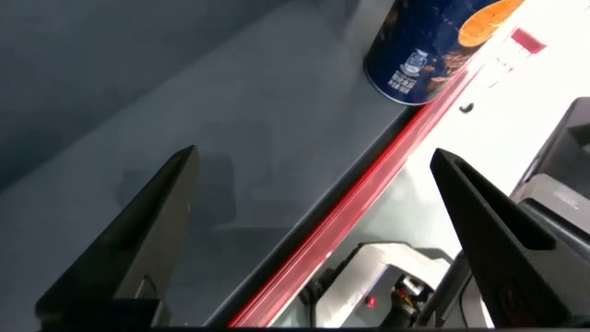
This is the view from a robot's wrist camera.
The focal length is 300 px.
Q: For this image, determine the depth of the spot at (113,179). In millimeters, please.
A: 182 mm
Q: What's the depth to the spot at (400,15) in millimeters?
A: 189 mm
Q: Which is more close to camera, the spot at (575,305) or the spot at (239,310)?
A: the spot at (575,305)
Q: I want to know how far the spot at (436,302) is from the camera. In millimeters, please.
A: 453 mm
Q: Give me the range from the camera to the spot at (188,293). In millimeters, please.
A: 163 mm
